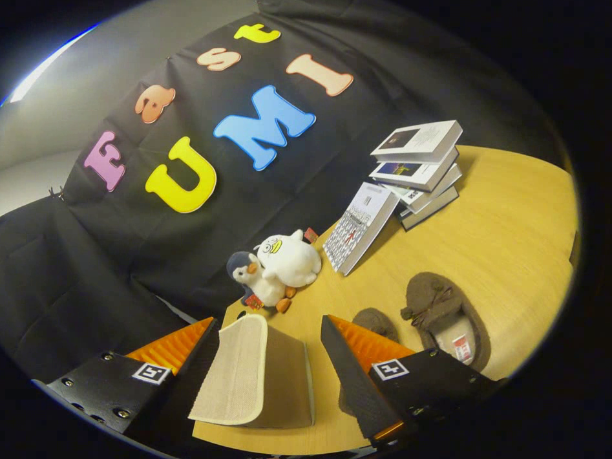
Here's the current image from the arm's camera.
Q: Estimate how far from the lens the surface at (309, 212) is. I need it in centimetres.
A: It's about 91.2 cm away.
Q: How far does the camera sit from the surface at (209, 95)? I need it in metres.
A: The surface at (209, 95) sits about 0.685 m away.
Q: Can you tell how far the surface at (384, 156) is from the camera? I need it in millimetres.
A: Looks like 588 mm.
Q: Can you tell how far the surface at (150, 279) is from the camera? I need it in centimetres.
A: Depth: 88.0 cm.
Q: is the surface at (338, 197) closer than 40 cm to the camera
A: no
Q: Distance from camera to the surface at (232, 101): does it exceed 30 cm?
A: yes
